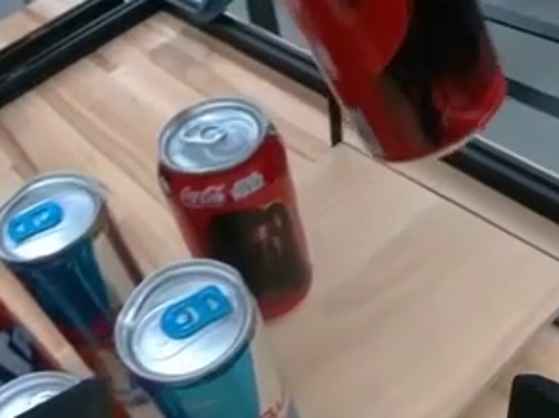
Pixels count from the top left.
Quick question, how long is the red can at [223, 171], in centimeters?
Answer: 12.9 cm
What's the actual width across the red can at [223, 171], in centimeters?
Answer: 6.1 cm
Say the depth of the red can at [223, 171]. (in centimeters)
Answer: 28.8 cm
